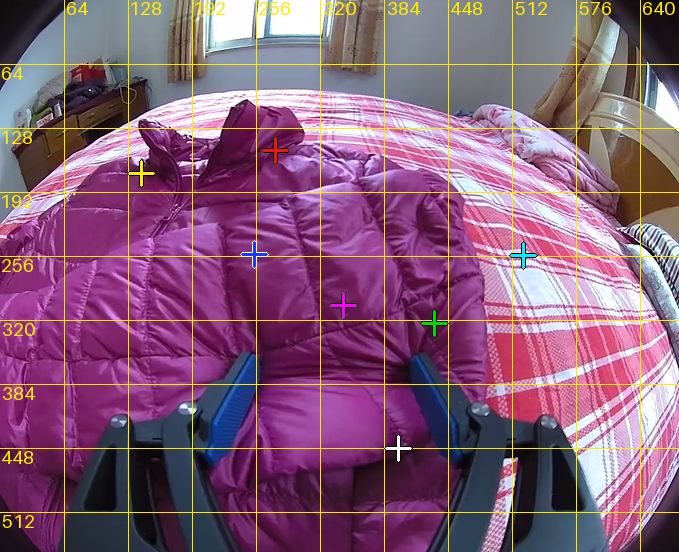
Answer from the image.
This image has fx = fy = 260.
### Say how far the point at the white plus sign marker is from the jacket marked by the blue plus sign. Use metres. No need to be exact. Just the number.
0.11

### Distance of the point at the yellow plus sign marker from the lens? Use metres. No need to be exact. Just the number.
0.20

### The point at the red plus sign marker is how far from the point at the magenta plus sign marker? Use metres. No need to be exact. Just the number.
0.17

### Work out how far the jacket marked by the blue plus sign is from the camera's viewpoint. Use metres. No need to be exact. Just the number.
0.13

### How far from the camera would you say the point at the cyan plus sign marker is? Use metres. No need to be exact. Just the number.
0.20

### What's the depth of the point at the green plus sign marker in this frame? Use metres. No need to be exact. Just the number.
0.11

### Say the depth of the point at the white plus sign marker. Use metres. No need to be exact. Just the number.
0.08

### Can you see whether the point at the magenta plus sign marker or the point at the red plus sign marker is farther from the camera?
point at the red plus sign marker

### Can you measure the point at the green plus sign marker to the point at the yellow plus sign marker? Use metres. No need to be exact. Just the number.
0.29

